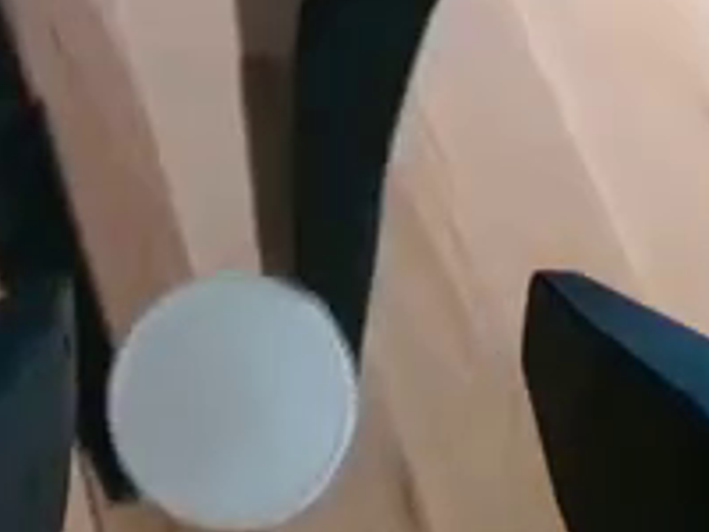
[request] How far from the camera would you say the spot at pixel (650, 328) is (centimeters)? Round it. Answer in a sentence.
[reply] The camera sees the spot at pixel (650, 328) at a depth of 10 cm.
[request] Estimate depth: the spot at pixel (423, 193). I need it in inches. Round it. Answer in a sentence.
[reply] The distance between the lens and the spot at pixel (423, 193) is 14 in.
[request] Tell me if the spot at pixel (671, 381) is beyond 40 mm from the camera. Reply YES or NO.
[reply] YES.
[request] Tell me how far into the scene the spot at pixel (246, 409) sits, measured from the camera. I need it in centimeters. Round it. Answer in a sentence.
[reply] The distance from the camera to the spot at pixel (246, 409) is 12 cm.
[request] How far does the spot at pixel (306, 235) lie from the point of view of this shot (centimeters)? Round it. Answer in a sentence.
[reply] Looking through the camera, the spot at pixel (306, 235) is about 15 cm away.
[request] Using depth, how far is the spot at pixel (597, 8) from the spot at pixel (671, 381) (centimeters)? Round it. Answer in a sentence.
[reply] The straight-line distance between the spot at pixel (597, 8) and the spot at pixel (671, 381) is 34 cm.
